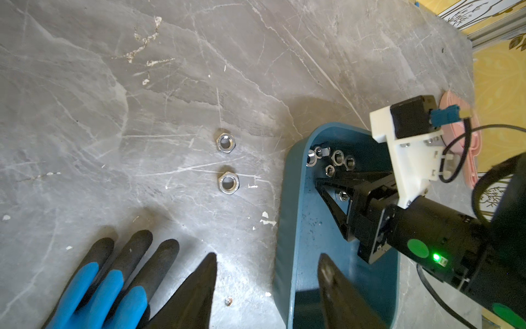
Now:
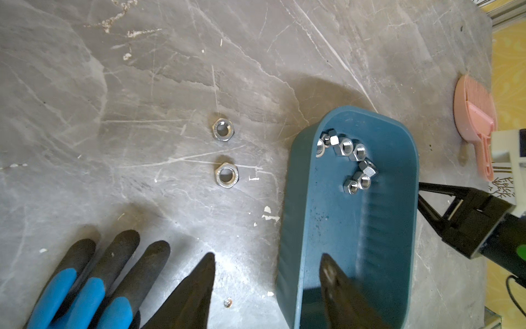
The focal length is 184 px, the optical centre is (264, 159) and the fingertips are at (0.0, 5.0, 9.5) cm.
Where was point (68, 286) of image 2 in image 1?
[91, 277]
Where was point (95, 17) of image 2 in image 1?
[121, 51]
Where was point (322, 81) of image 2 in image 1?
[314, 99]
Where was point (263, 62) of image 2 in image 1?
[261, 84]
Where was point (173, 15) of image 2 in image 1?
[185, 47]
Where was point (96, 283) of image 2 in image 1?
[116, 274]
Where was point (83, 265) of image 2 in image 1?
[104, 260]
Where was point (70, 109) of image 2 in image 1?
[97, 126]
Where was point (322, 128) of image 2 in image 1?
[312, 141]
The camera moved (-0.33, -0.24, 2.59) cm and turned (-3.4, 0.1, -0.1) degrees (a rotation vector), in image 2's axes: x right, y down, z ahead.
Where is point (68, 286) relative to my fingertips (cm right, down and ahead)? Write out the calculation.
Match in image 1: (91, 277)
Lens distortion: small
With the camera's turn undone = (91, 277) rotated by (3.4, -0.1, 0.1) degrees = (96, 262)
Parallax in x = 96 - 68 = 28 px
Pixels from centre = 96 - 264 = -168 px
Depth = (focal length * move right - pixels from centre * move ahead) / parallax = (184 * (-0.33) - (-168) * 2.59) / 28 = (-60.72 - (-435.12)) / 28 = 374.4 / 28 = 13.4 cm
Right of the camera: about -14.4 cm
Down from the camera: about 8.7 cm
Offset = (right, down, depth) - fingertips = (-14.4, 8.7, 13.4) - (0.0, 5.0, 9.5) = (-14.4, 3.7, 3.9) cm
Between the fingers? no
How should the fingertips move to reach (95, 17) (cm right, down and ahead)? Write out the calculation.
Match in image 1: (121, 51)
Lens distortion: small
With the camera's turn undone = (121, 51) rotated by (3.4, -0.1, 0.1) degrees = (115, 35)
Parallax in x = 115 - 95 = 20 px
Pixels from centre = 115 - 264 = -149 px
Depth = (focal length * move right - pixels from centre * move ahead) / parallax = (184 * (-0.33) - (-149) * 2.59) / 20 = (-60.72 - (-385.91)) / 20 = 325.19 / 20 = 16.3 cm
Right of the camera: about -15.1 cm
Down from the camera: about -11.9 cm
Offset = (right, down, depth) - fingertips = (-15.1, -11.9, 16.3) - (0.0, 5.0, 9.5) = (-15.1, -16.9, 6.8) cm
Between the fingers? no
